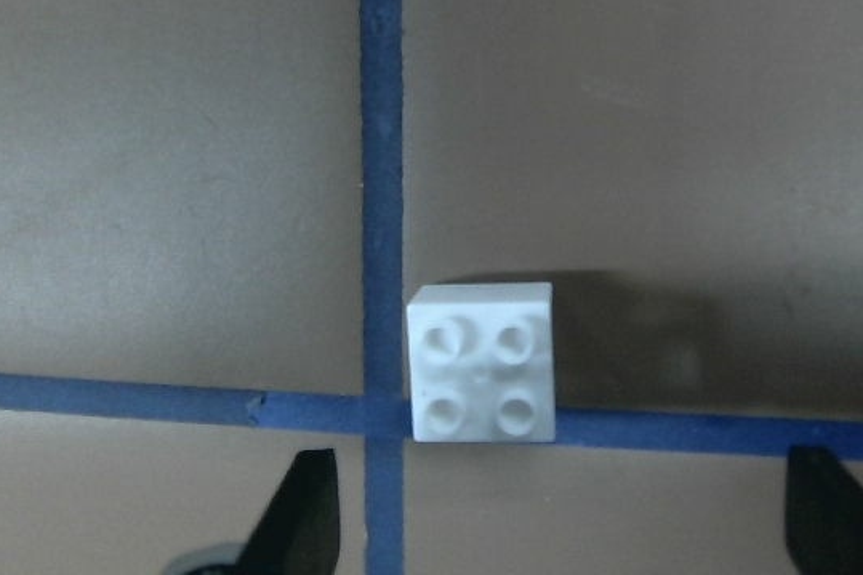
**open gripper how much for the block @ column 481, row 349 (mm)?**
32 millimetres

